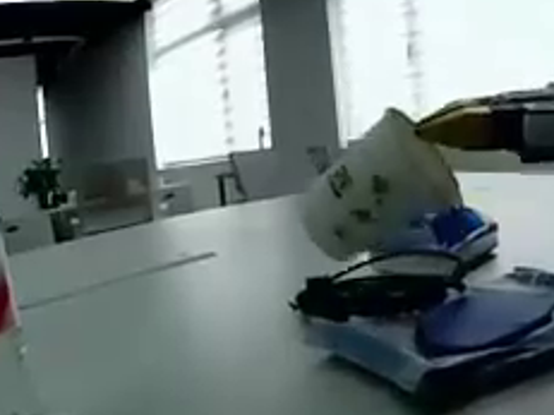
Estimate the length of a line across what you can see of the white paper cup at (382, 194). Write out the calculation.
Actual size ~ 9.2 cm
Edges: (322, 251), (433, 148)
Apparent size = sqrt((433 - 322)**2 + (251 - 148)**2) = 151 px
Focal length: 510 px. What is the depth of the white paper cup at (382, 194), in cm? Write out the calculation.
Distance = focal length * actual size / apparent size = 510 * 9.2 / 151 = 31.1 cm
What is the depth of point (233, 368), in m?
0.324
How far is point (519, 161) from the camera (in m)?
2.441
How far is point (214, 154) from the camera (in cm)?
412.3
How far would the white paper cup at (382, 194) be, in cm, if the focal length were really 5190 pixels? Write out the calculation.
Distance = focal length * actual size / apparent size = 5190 * 9.2 / 151 = 316.2 cm
